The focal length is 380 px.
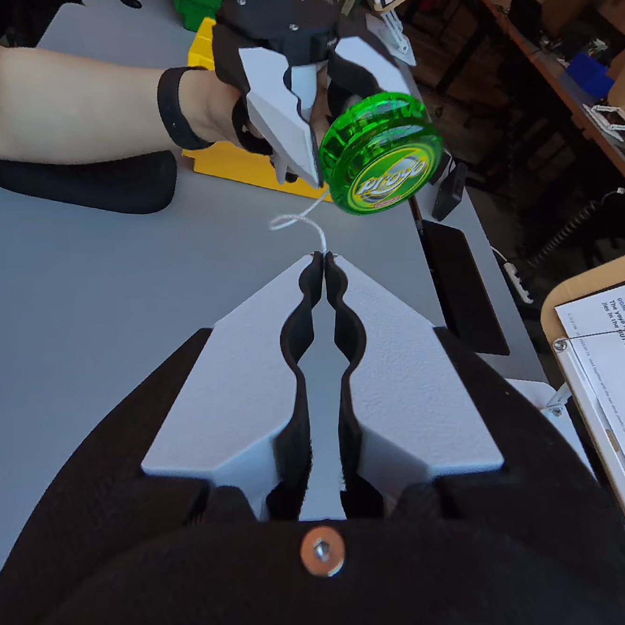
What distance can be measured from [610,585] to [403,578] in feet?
0.09

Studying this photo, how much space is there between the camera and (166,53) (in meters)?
0.60

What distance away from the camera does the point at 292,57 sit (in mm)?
224

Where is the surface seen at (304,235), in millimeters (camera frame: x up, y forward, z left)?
(109, 522, 7)

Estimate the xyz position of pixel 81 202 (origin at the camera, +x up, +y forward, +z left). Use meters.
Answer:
(0.119, 0.406, 0.240)

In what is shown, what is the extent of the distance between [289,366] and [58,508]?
0.148 feet

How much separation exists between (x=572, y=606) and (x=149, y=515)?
0.06 meters

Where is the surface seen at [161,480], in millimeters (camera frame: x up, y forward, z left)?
(-27, 66, 24)

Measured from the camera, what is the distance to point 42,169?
1.278 feet

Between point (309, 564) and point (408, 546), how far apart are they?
1.3 cm

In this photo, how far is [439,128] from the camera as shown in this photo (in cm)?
272.5

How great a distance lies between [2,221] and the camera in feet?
1.21

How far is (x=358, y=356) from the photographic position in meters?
0.09

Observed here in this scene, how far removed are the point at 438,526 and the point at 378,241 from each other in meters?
0.55

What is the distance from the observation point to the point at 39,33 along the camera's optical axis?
2.887 feet

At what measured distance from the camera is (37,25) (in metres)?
0.88

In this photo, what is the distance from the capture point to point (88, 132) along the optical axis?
1.125 ft
